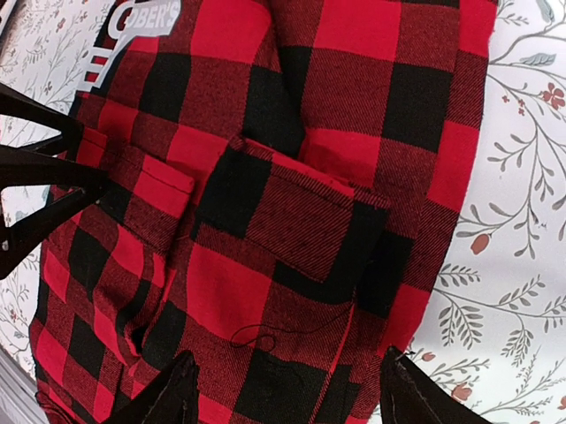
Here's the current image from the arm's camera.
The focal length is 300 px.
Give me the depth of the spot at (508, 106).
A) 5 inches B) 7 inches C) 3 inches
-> A
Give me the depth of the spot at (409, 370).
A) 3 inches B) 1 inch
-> A
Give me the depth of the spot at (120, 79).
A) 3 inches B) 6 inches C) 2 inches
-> B
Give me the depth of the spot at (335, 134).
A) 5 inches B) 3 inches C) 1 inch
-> A
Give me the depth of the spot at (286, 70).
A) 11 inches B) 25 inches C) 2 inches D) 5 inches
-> D
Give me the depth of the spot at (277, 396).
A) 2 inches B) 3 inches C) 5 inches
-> C
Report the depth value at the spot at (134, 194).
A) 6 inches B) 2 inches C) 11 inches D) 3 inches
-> A
